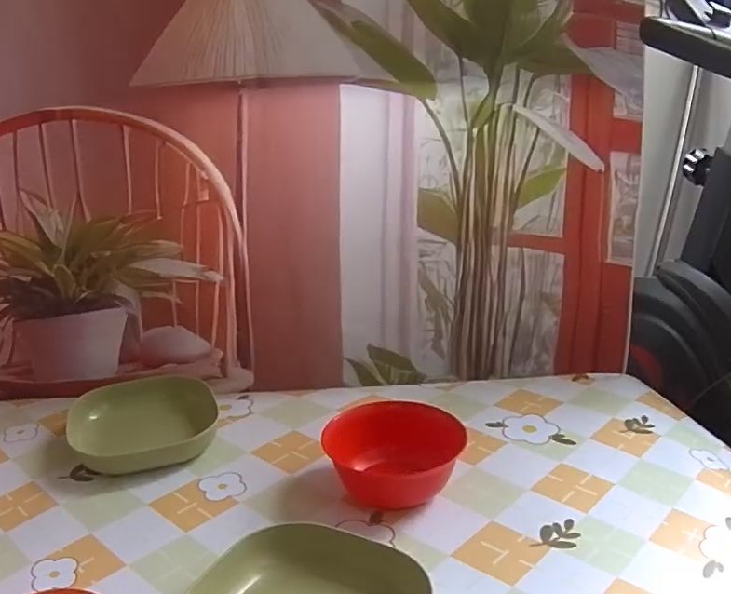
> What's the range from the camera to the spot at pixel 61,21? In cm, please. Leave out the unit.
65
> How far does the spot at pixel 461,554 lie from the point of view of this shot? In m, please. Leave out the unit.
0.49
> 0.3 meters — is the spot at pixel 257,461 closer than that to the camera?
No.
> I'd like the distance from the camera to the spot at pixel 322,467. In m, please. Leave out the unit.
0.60
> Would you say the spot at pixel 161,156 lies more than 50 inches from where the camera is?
No.
